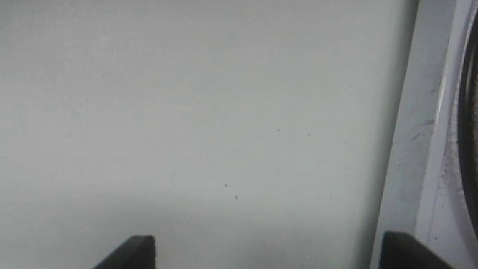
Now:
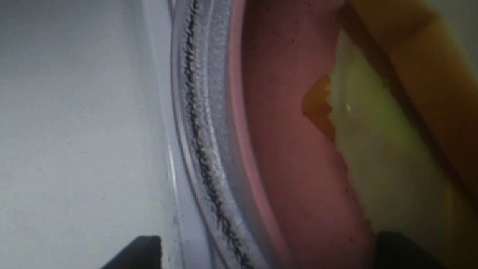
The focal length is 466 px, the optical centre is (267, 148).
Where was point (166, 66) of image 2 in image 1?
[463, 13]
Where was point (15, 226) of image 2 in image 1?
[298, 78]
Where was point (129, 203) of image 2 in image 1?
[365, 92]
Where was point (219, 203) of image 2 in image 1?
[472, 120]
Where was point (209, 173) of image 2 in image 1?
[473, 99]
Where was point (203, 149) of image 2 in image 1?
[474, 82]
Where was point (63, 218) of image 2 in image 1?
[326, 85]
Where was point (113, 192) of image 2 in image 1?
[358, 81]
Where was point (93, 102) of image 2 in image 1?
[367, 10]
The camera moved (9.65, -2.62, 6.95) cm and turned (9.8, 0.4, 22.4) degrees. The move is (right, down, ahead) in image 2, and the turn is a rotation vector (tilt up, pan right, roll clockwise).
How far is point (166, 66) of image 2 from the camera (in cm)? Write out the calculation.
Match in image 1: (463, 13)
Lens distortion: small
Corrected for the turn = (463, 13) rotated by (-9.8, -0.4, -22.4) degrees = (402, 35)
Parallax in x = 402 − 166 = 236 px
Pixels from centre = 402 − 267 = 135 px
Depth = (focal length × move right − pixels from centre × move ahead) ÷ parallax = (466 × 9.65 − 135 × 6.95) ÷ 236 = (4496.9 − 938.25) ÷ 236 = 3558.65 ÷ 236 = 15.1 cm
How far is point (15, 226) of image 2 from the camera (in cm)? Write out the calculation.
Match in image 1: (298, 78)
Lens distortion: small
Corrected for the turn = (298, 78) rotated by (-9.8, -0.4, -22.4) degrees = (281, 150)
Parallax in x = 281 − 15 = 266 px
Pixels from centre = 281 − 267 = 14 px
Depth = (focal length × move right − pixels from centre × move ahead) ÷ parallax = (466 × 9.65 − 14 × 6.95) ÷ 266 = (4496.9 − 97.3) ÷ 266 = 4399.6 ÷ 266 = 16.5 cm
